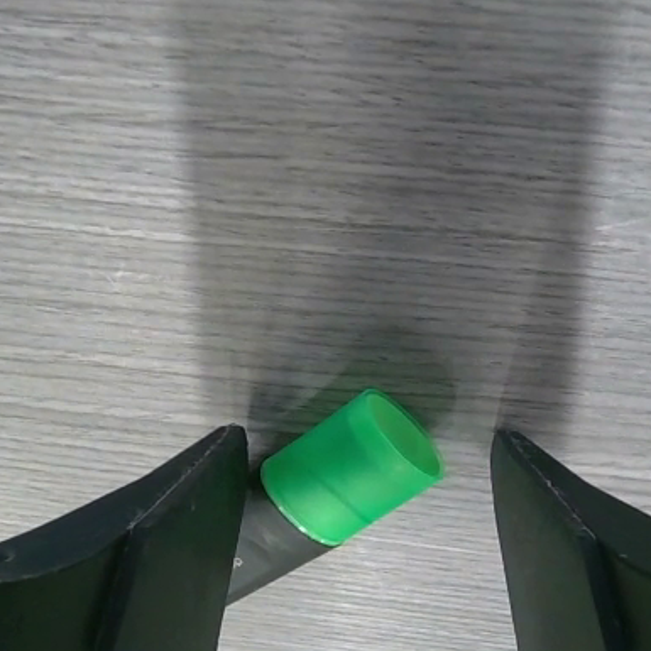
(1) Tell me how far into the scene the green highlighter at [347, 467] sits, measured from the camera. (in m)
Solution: 0.14 m
